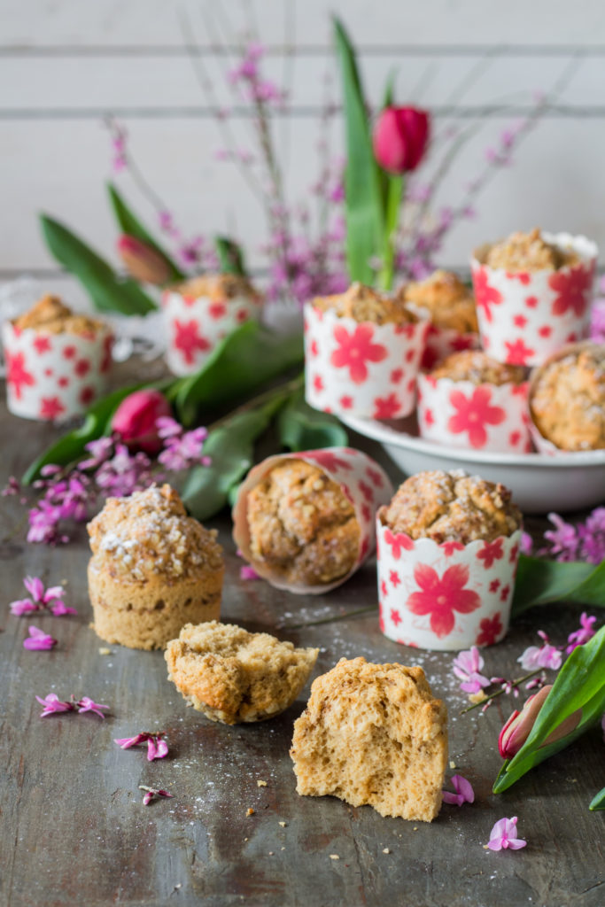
Query: Work out how far the muffin at 447,561 is from the camera's viewpoint. In cm, please.
Result: 63.4
Query: Test: the golden brown muffin at 151,569 width greater than 3 centimeters? Answer yes or no.
Result: yes
Query: Let me know the length of the muffin top at 452,507. In cm, please.
Result: 5.6
Query: I'm curious how wide the torn piece of muffin at 374,740 is. In cm, please.
Result: 5.6
Query: Can you estimate how wide the red floral paper cupcake liner at 351,484 actually is, in cm?
Result: 5.9
Query: Please work out how wide the muffin at 447,561 is. In cm, please.
Result: 5.6
